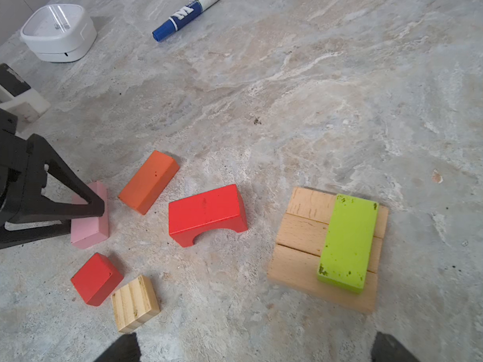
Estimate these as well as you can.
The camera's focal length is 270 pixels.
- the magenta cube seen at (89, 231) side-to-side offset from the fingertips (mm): 152 left
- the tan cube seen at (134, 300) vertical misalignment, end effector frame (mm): 74 down
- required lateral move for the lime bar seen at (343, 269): right
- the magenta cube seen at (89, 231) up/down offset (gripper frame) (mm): 51 down
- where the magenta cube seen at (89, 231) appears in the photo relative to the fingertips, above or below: above
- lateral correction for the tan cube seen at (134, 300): left
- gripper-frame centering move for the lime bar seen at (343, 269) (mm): 60 right, 31 down
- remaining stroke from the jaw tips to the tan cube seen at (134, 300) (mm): 93
